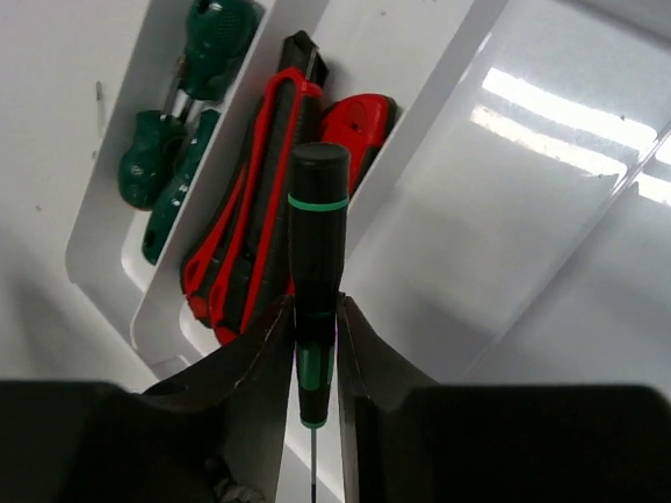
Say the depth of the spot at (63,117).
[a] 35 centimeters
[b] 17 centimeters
[a] 35 centimeters
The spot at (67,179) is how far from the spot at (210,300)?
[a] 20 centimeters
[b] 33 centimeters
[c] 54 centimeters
[a] 20 centimeters
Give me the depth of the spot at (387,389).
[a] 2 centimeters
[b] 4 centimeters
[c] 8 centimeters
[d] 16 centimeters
[c] 8 centimeters
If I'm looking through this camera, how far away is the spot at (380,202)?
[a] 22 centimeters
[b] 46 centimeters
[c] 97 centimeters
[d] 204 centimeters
[a] 22 centimeters
